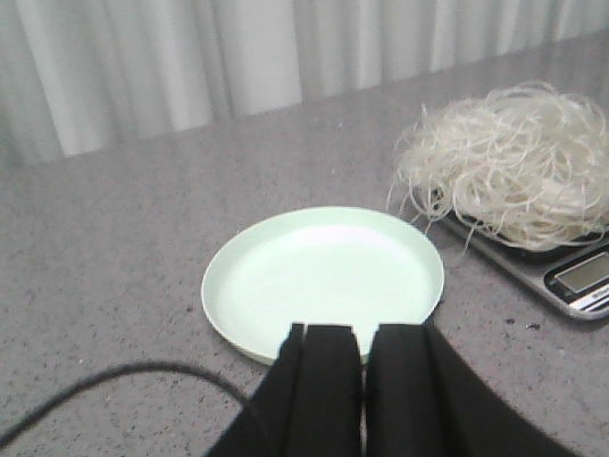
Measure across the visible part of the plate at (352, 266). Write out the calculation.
True span ≈ 18.2 cm
Opposite edges: (201, 288), (442, 280)
Apparent span = sqrt((442 - 201)^2 + (288 - 280)^2) = 241 px
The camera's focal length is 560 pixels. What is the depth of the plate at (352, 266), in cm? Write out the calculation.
Distance = focal length * true span / apparent span = 560 * 18.2 / 241 = 42.3 cm
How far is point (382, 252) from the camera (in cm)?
47.8
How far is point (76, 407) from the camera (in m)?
0.360
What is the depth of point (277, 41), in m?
0.734
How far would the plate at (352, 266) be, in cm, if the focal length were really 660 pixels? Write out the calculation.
Distance = focal length * true span / apparent span = 660 * 18.2 / 241 = 49.8 cm
